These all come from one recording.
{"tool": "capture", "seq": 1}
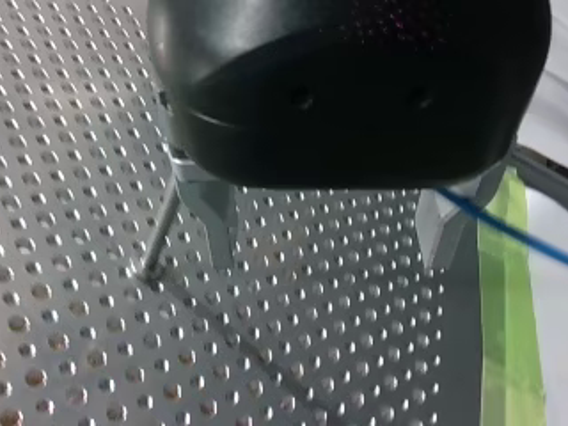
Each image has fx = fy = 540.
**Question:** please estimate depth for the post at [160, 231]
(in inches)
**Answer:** 11.0

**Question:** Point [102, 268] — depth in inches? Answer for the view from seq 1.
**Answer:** 11.7

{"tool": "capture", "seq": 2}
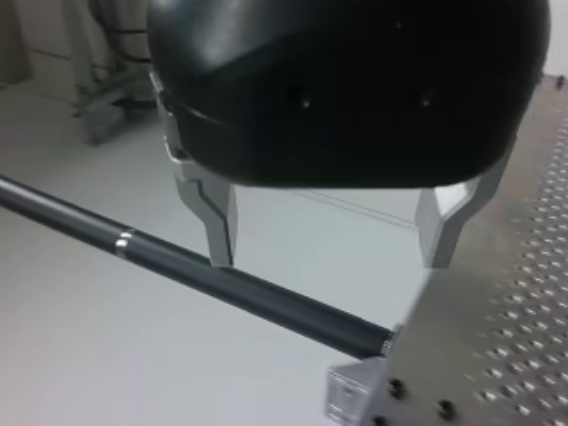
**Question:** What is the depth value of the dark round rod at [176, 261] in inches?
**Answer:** 18.3

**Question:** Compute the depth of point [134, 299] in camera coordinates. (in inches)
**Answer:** 55.9

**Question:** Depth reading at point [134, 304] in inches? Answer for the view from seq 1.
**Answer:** 11.4

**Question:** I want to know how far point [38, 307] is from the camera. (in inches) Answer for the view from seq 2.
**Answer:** 54.5

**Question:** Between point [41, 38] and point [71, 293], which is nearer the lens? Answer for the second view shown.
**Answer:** point [71, 293]

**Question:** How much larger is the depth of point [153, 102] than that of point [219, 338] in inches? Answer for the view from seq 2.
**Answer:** 31.6

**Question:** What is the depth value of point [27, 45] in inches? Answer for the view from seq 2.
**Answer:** 93.6

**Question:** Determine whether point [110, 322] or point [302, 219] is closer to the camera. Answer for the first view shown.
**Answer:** point [110, 322]

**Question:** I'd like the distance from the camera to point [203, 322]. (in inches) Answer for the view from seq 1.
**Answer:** 11.9

